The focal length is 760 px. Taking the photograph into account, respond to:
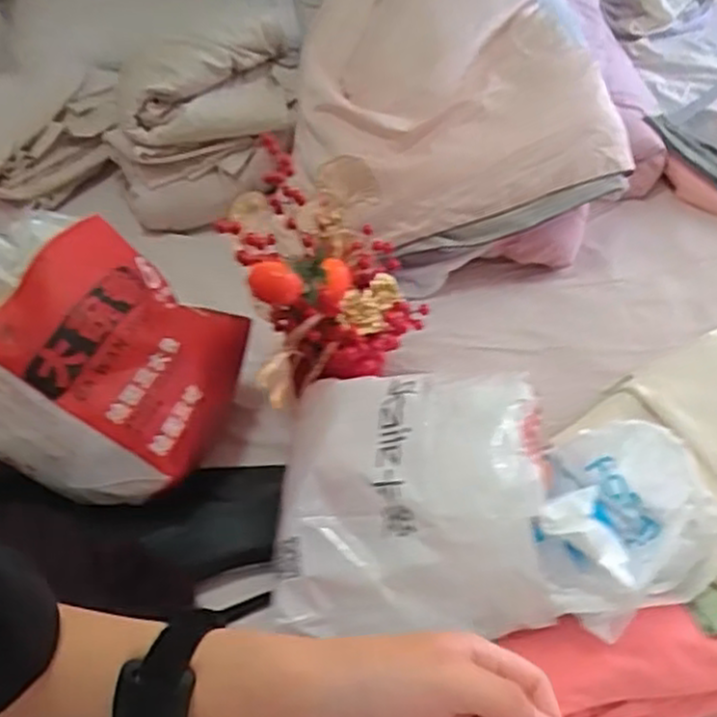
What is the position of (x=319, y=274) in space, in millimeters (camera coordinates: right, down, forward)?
(-42, -91, 827)

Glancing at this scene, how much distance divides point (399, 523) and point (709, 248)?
2.583 feet

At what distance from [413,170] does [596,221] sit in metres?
0.369

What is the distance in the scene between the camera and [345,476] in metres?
0.748

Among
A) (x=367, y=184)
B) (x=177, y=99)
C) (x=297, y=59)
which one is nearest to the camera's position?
(x=367, y=184)

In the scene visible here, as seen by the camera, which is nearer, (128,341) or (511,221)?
(128,341)

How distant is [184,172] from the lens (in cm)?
126.4

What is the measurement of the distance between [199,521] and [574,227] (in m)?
0.689

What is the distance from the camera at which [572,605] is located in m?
0.689

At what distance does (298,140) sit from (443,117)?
0.833 ft

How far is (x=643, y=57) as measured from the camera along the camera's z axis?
1.872 m

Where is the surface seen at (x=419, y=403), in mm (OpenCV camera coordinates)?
(61, 45, 759)

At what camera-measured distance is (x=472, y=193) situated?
1097mm

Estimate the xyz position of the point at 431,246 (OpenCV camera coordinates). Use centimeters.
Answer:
(10.7, -16.5, 112.0)

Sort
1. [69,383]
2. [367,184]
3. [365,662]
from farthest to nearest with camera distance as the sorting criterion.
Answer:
[367,184] → [69,383] → [365,662]

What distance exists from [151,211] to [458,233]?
53.7cm

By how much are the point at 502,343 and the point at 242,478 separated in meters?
0.407

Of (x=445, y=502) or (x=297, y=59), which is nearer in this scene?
(x=445, y=502)

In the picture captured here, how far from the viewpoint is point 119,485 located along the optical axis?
0.824 metres

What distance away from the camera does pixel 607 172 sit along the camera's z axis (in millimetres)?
1100

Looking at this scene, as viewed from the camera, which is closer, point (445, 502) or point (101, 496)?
point (445, 502)

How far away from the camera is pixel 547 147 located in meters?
1.090

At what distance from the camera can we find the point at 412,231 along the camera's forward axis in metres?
1.104
